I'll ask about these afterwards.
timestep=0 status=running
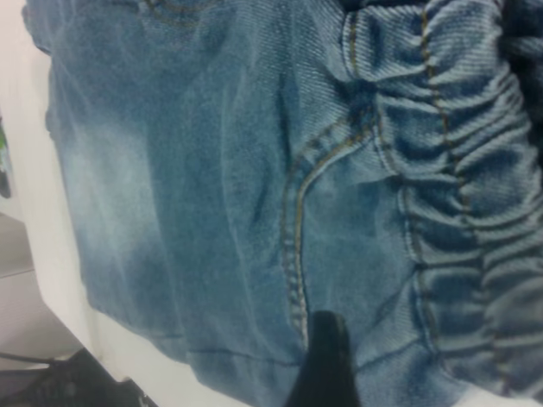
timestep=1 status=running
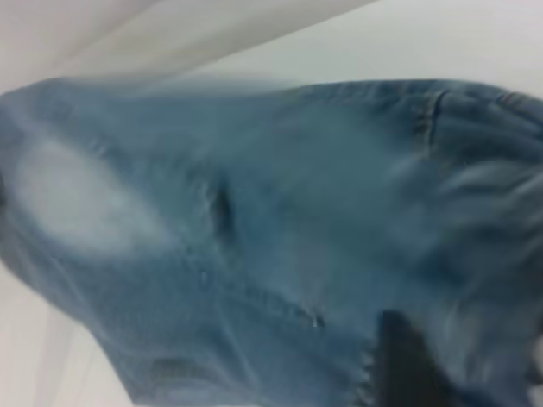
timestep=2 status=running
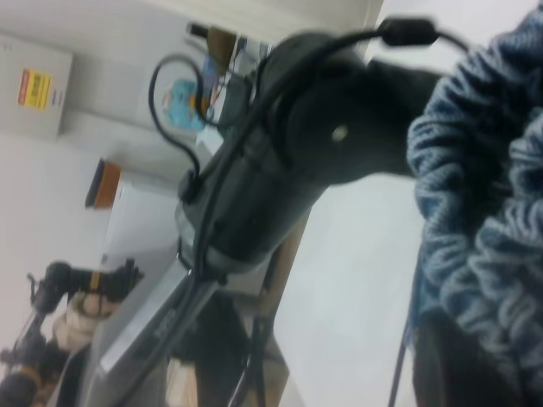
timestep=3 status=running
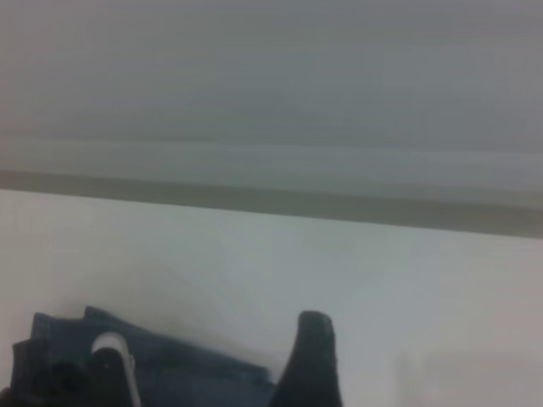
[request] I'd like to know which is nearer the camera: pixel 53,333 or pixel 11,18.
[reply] Pixel 11,18
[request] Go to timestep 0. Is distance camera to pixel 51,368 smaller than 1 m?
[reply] No
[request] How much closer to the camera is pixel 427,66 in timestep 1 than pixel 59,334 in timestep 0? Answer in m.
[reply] 2.28 m
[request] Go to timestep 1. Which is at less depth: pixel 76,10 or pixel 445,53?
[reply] Pixel 445,53
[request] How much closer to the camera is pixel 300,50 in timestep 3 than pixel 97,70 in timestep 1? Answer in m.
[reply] 0.16 m
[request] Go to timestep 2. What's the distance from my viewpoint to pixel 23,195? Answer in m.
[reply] 2.81 m
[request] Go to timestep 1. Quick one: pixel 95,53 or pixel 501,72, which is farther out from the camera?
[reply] Pixel 95,53
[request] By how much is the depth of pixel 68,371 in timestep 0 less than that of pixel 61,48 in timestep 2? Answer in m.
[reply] 0.40 m
